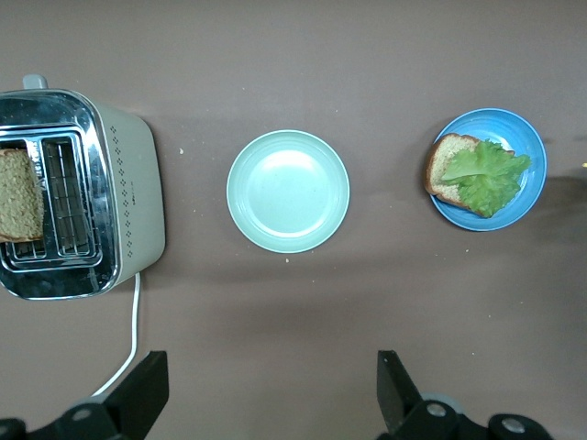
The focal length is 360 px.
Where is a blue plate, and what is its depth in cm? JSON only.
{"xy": [527, 196], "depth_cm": 58.1}
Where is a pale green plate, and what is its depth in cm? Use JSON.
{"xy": [288, 190], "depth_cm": 58.7}
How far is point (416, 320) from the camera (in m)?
0.63
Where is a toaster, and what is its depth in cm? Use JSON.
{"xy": [128, 196], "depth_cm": 45.8}
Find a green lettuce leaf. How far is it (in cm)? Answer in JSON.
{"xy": [487, 172], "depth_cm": 53.9}
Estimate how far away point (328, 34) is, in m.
0.56
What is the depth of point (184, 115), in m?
0.57
